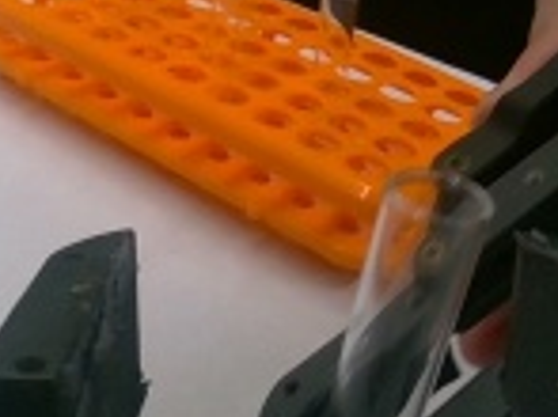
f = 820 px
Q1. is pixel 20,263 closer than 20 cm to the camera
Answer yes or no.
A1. no

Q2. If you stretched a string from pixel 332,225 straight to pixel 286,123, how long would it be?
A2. My estimate is 4.6 cm.

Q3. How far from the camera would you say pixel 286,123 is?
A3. Looks like 33.9 cm.

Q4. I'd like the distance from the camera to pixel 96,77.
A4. Somewhere near 36.2 cm.

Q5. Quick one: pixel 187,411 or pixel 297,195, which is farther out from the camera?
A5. Pixel 297,195, it's more distant.

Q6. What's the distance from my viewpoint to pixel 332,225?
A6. Roughly 33.0 cm from the viewpoint.

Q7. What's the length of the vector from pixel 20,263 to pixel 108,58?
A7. 10.2 cm or so.

